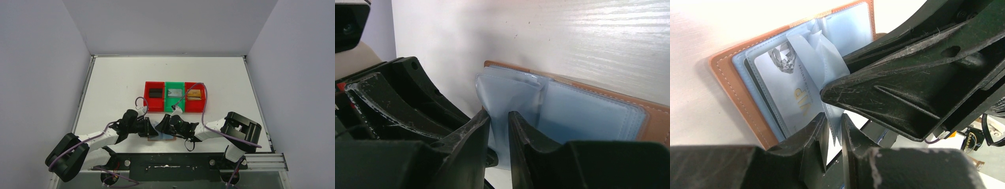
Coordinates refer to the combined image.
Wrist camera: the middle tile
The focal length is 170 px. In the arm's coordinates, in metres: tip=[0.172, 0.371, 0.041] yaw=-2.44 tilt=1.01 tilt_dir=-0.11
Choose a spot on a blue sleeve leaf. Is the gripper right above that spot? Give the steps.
Blue sleeve leaf: pixel (508, 92)
Where the gripper would land: (521, 107)
Gap right in the image ≈ 0.013 m (measured parallel to the ground, though from here the point appears left of the landing spot)
Gap up in the image ≈ 0.022 m
Image right, in the arm's axes = (cos(yaw), sin(yaw)) = (cos(-2.44), sin(-2.44)) = (-0.764, -0.645)
Image up, in the arm's axes = (-sin(yaw), cos(yaw)) = (0.645, -0.764)
Move = gap right * image right + gap up * image up = 0.013 * (-0.764, -0.645) + 0.022 * (0.645, -0.764) = (0.004, -0.025) m
Target = tip + move = (0.172, 0.371) + (0.004, -0.025) = (0.176, 0.346) m
Length of the move = sqrt(0.004^2 + (-0.025)^2) = 0.025 m
Lined up (within 0.02 m)? 0.025 >= 0.02, so no
